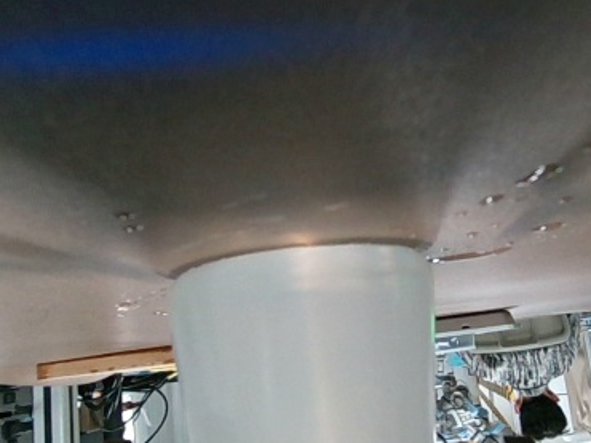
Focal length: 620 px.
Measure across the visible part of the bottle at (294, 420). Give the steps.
True size ≈ 6.2 cm
Endpoints: (185, 422), (433, 419)
Size in pixels = sqrt((433 - 185)^2 + (422 - 419)^2) = 248 px
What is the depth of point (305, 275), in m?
0.140
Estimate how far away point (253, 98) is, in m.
0.064
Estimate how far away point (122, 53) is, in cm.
5.2
